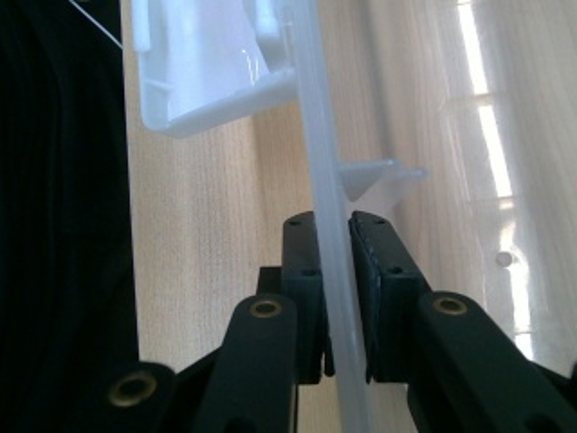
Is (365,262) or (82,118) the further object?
(82,118)

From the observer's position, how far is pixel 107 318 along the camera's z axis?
21.5 cm

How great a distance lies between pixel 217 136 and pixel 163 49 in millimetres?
67

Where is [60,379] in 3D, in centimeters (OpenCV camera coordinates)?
(-11.4, 8.2, 19.9)

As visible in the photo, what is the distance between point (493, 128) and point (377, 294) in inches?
5.47

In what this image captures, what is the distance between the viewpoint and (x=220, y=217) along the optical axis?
6.89 inches

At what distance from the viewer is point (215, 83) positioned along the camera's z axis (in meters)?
0.104

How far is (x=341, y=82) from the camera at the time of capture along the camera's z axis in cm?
17.9

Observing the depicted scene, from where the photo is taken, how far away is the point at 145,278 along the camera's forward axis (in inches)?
6.79

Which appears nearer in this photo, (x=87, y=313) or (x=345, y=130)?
(x=345, y=130)

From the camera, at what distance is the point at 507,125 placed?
17.0 cm

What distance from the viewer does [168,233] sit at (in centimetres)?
17.5

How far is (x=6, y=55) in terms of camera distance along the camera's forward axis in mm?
201

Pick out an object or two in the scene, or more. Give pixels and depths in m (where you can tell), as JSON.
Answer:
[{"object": "latch", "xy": [210, 82], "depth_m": 0.105}, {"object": "thin clear box wall", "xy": [325, 152]}]

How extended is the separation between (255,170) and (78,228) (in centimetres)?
9.9

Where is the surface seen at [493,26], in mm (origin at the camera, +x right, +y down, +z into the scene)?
(94, -88, 177)

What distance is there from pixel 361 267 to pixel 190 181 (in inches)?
4.83

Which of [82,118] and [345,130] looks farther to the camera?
[82,118]
